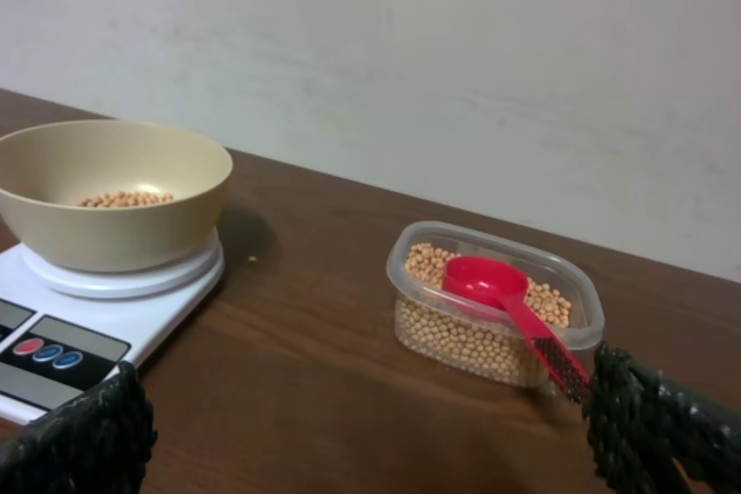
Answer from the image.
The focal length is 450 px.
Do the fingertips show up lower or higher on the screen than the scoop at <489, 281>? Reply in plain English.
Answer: In the image, the fingertips appear lower than the scoop at <489, 281>.
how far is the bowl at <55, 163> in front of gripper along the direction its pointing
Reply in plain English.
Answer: Moving straight along its axis, the tool tip reaches the level of the bowl at <55, 163> after 28.3 centimetres.
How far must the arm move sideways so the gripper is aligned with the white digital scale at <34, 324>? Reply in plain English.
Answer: For the fingers to line up with the white digital scale at <34, 324>, the hand should shift 21.0 centimetres to the left.
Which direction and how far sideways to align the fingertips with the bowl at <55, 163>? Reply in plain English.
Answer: To line the gripper up with the bowl at <55, 163>, it needs to move 25.0 centimetres to the left.
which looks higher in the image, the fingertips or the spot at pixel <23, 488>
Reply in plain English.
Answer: The fingertips are higher in the image.
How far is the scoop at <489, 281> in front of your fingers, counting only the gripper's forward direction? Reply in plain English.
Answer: In the gripper's forward direction, the gap from the tips to the scoop at <489, 281> measures 23.7 centimetres.
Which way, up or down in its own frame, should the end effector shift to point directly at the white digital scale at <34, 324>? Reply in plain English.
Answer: For pointing at the white digital scale at <34, 324>, the required vertical shift in the end effector's frame is down.
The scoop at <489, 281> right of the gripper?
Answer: Yep.
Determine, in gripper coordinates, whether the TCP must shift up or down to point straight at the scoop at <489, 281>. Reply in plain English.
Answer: In the gripper's own frame, pointing straight at the scoop at <489, 281> requires the gripper to move down.
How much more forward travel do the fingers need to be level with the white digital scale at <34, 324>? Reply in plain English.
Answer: The axial distance from the jaws to the white digital scale at <34, 324> is 16.5 centimetres.
